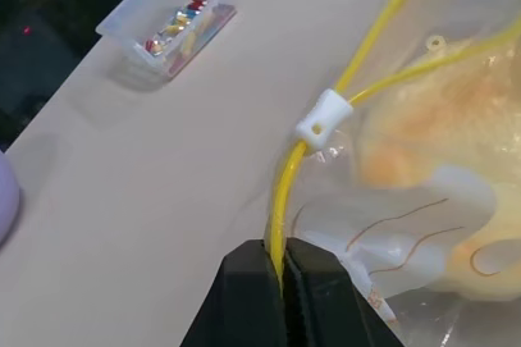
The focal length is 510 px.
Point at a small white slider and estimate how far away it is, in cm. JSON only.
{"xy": [319, 121], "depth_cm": 10.3}
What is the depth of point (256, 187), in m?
0.282
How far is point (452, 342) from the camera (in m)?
0.182
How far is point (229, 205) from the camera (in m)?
0.286
